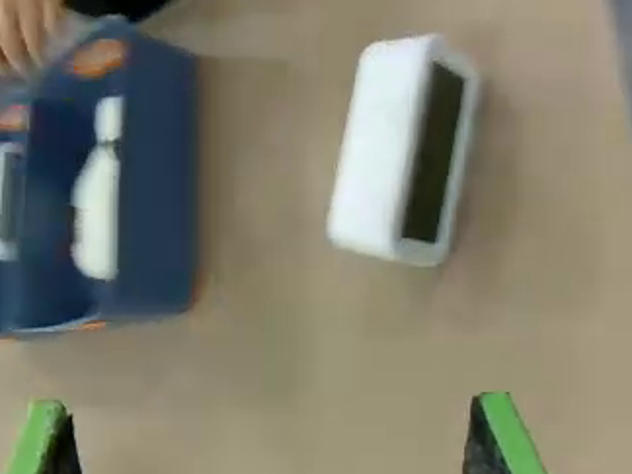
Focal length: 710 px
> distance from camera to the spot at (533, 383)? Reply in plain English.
Depth: 40.6 centimetres.
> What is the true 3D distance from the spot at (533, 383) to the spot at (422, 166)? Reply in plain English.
Straight line: 14.7 centimetres.
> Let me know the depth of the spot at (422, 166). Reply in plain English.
I'd estimate 41.4 centimetres.
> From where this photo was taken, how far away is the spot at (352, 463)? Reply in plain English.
Its depth is about 48.8 centimetres.
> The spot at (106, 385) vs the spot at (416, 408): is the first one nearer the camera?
nope
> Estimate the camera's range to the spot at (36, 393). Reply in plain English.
Its depth is about 81.8 centimetres.
